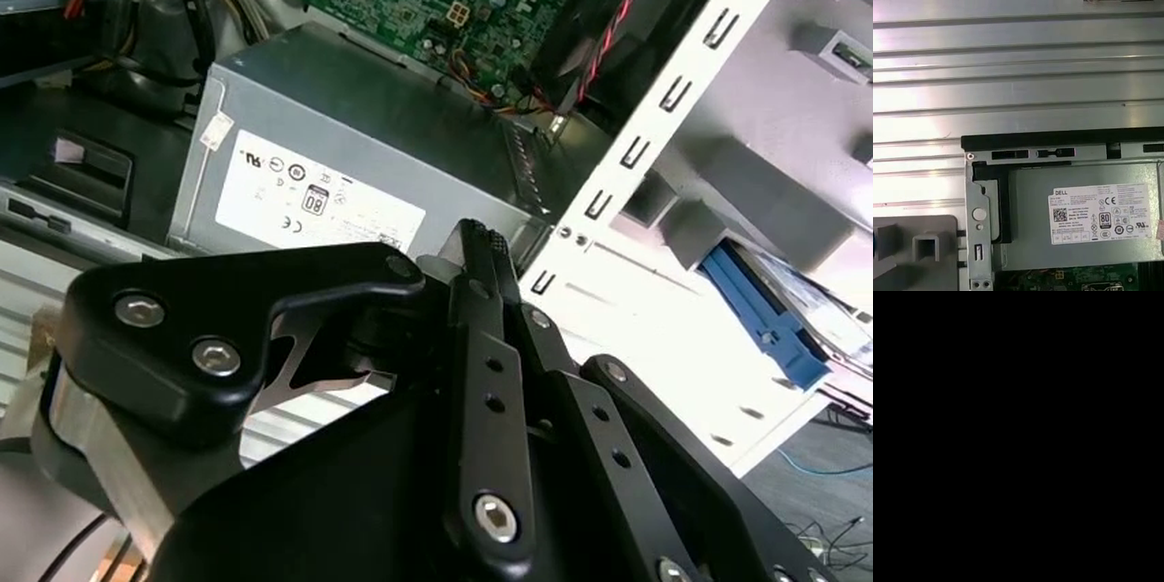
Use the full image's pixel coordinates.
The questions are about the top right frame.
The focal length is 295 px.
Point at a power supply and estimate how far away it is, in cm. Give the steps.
Location: (1087, 215)
Edge pixels: (1075, 156), (1081, 265)
Span in the image = √((1081 - 1075)² + (265 - 156)²) = 109 px
Physical span ≈ 8.2 cm
Depth = focal length · physical span / span in the image = 295 · 8.2 / 109 = 22.2 cm
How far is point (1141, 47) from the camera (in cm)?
39.1
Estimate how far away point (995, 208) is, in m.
0.21
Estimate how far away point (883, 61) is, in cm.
38.3
